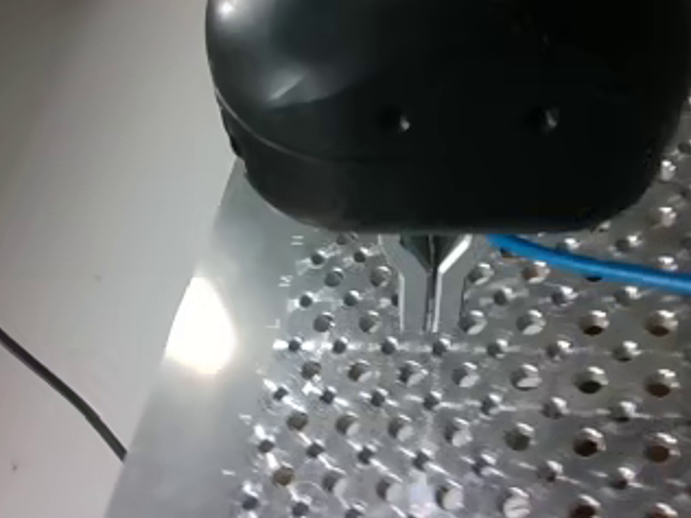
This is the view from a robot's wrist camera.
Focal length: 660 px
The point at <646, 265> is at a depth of 215 mm.
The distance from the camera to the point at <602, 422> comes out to 196 mm.
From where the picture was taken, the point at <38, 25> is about 2167 mm away.
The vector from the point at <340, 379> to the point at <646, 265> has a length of 113 mm.
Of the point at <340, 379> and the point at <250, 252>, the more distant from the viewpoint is the point at <250, 252>.
